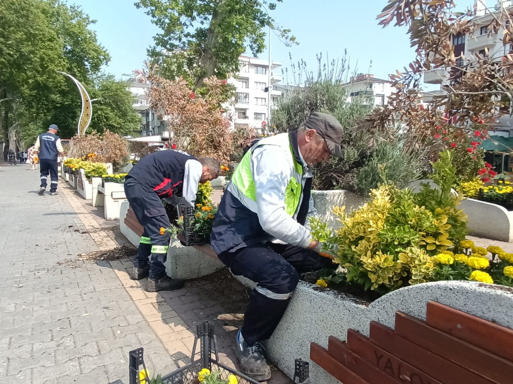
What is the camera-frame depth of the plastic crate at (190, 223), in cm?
376.8
